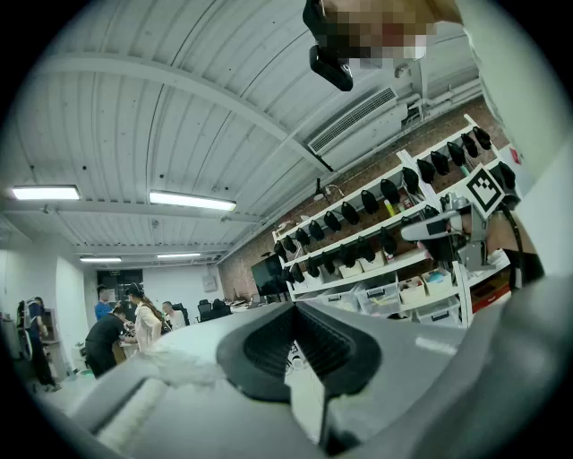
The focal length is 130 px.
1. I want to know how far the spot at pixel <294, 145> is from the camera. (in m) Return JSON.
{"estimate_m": 1.449}
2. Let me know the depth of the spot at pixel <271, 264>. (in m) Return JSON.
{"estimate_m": 2.426}
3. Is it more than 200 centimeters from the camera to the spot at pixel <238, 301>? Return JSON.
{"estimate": true}
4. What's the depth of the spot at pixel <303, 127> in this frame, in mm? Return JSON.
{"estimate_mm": 1415}
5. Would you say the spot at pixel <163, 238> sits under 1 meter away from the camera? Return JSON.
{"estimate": false}
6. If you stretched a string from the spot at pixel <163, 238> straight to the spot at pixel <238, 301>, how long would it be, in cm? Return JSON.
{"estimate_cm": 265.5}
